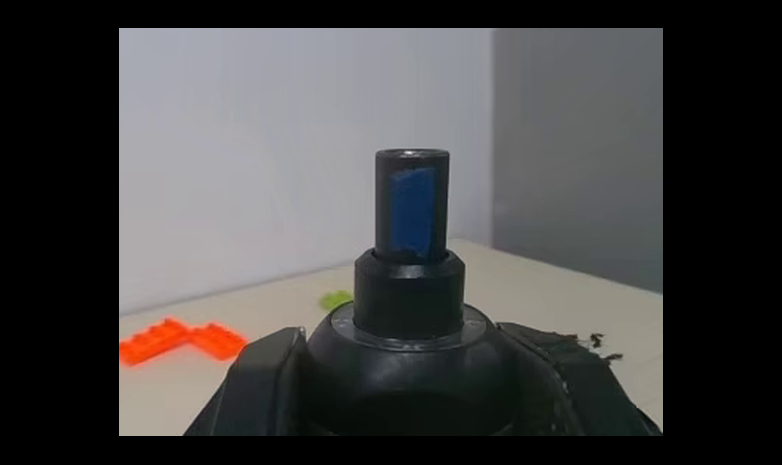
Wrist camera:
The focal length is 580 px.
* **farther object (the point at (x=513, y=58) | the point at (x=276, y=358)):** point at (x=513, y=58)
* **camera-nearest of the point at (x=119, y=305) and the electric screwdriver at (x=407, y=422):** electric screwdriver at (x=407, y=422)
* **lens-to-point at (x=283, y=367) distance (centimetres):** 7.9
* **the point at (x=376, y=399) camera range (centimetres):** 7.7
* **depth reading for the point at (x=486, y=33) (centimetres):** 83.8
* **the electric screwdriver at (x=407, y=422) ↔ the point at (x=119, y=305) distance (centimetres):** 59.2
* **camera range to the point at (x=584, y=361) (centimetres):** 7.7
